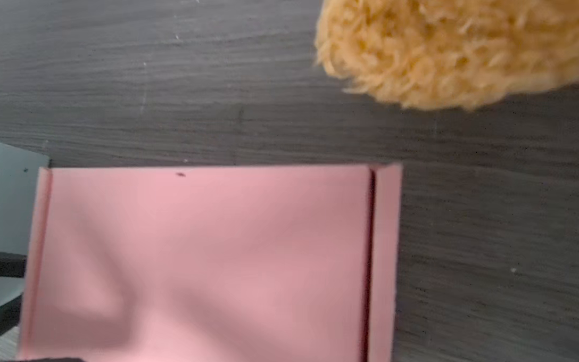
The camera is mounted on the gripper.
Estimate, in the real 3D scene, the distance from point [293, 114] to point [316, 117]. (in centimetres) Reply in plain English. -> 1.1 cm or so.
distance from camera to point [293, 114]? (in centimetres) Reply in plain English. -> It's 16.9 cm away.
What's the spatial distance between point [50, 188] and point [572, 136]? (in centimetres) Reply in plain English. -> 20.4 cm
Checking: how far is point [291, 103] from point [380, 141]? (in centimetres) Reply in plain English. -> Somewhere around 4.2 cm.
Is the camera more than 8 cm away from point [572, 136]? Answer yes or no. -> Yes
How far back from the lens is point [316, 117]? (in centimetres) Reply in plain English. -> Approximately 16.6 cm.
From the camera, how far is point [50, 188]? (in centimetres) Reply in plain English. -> 14.8 cm from the camera.
